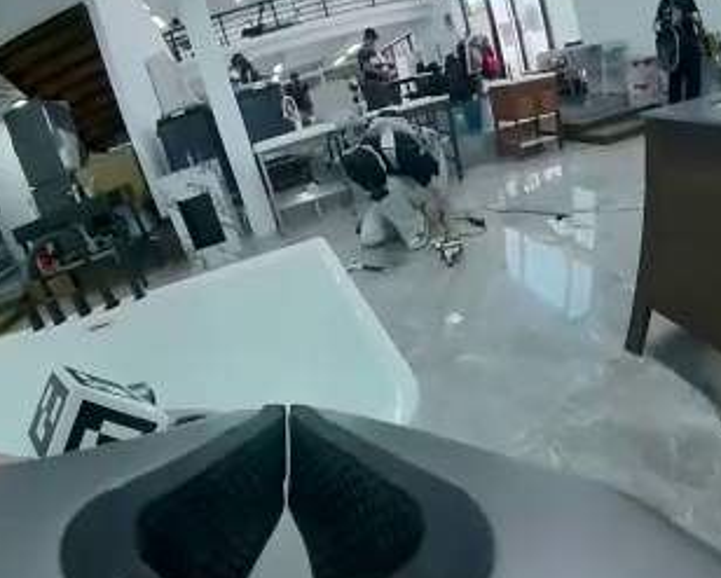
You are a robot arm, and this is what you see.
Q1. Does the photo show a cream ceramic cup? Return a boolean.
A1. False

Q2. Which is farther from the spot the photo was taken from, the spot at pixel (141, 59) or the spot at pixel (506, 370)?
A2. spot at pixel (141, 59)

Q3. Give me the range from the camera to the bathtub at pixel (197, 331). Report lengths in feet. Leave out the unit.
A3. 2.9

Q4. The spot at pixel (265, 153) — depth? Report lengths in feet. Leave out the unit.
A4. 8.9

